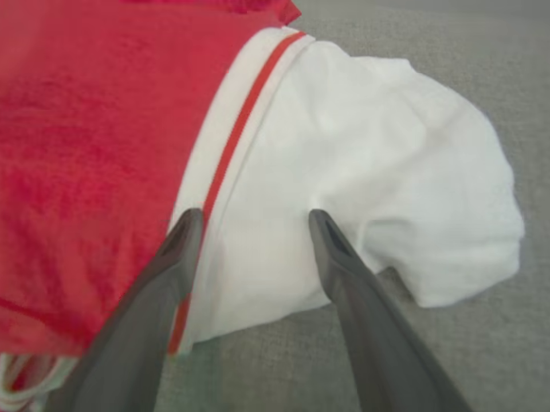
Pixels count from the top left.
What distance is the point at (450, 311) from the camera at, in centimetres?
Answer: About 9.6 centimetres
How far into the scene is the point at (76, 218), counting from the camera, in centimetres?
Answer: About 9.4 centimetres
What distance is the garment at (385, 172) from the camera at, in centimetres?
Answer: About 9.8 centimetres
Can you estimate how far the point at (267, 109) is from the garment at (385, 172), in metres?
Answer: About 0.048 metres
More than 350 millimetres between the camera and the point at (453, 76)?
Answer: No
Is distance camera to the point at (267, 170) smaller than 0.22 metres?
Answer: Yes
